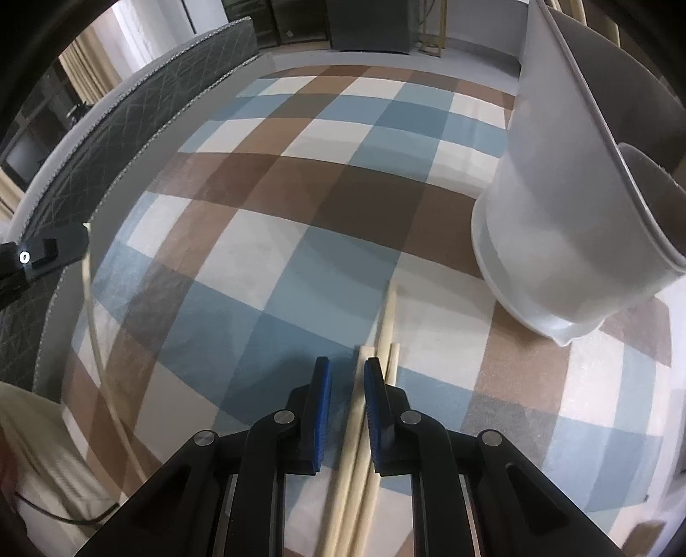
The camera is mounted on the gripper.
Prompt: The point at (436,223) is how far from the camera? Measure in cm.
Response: Approximately 16.0 cm.

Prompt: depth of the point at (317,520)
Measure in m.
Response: I'd estimate 0.102 m.

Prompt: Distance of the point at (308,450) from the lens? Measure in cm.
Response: Estimated at 6.8 cm.

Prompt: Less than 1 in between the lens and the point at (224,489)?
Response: No.

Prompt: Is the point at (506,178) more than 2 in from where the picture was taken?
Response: Yes.

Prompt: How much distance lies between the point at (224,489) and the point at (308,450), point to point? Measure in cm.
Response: My estimate is 3.0 cm.

